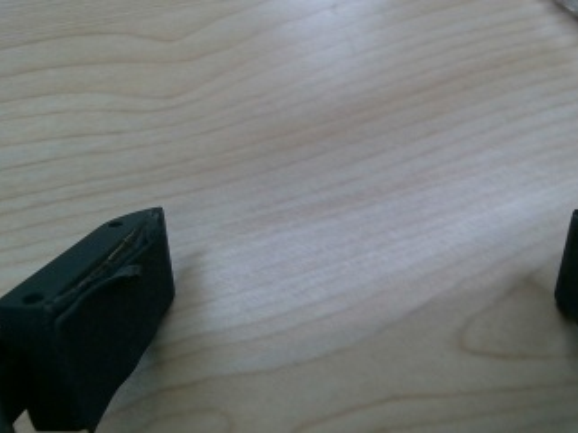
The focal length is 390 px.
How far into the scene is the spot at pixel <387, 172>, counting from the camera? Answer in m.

0.108 metres

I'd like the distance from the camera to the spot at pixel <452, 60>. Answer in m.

0.123 metres

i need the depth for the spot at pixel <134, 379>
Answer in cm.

9.2 centimetres

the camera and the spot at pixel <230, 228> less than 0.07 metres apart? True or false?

False

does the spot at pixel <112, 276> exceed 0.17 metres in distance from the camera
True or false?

False

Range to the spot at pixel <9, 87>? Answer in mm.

133 millimetres

